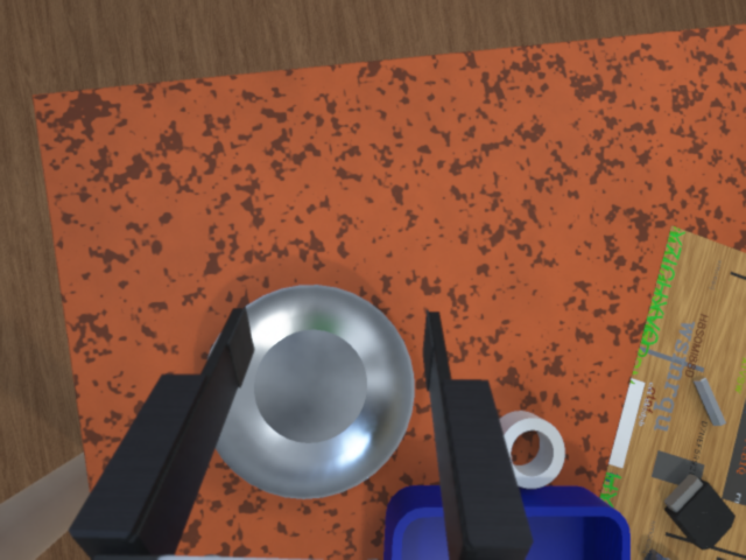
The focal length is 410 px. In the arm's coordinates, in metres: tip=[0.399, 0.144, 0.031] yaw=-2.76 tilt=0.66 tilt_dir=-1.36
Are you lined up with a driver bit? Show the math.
Driver bit: at (709, 400)
Spot straight below the gripper: (332, 318)
Error right in the picture ≈ 0.292 m
Error up in the picture ≈ -0.060 m
Picture right, in the arm's axes = (cos(yaw), sin(yaw)) = (cos(-2.76), sin(-2.76)) = (-0.928, -0.372)
Picture up, in the arm's axes = (-sin(yaw), cos(yaw)) = (0.372, -0.928)
Move = error right * picture right + error up * picture up = 0.292 * (-0.928, -0.372) + (-0.060) * (0.372, -0.928) = (-0.293, -0.053) m
Goal = tip + move = (0.399, 0.144) + (-0.293, -0.053) = (0.106, 0.091) m
Length of the move = sqrt((-0.293)^2 + (-0.053)^2) = 0.298 m
Lined up (within 0.02 m)? 0.298 >= 0.02, so no
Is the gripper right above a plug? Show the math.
Plug: at (699, 512)
Spot straight below the gripper: (332, 318)
Error right in the picture ≈ 0.276 m
Error up in the picture ≈ -0.141 m
Picture right, in the arm's axes = (cos(yaw), sin(yaw)) = (cos(-2.76), sin(-2.76)) = (-0.928, -0.372)
Picture up, in the arm's axes = (-sin(yaw), cos(yaw)) = (0.372, -0.928)
Move = error right * picture right + error up * picture up = 0.276 * (-0.928, -0.372) + (-0.141) * (0.372, -0.928) = (-0.309, 0.028) m
Goal = tip + move = (0.399, 0.144) + (-0.309, 0.028) = (0.090, 0.172) m
Length of the move = sqrt((-0.309)^2 + 0.028^2) = 0.310 m
Lined up (within 0.02 m)? 0.310 >= 0.02, so no
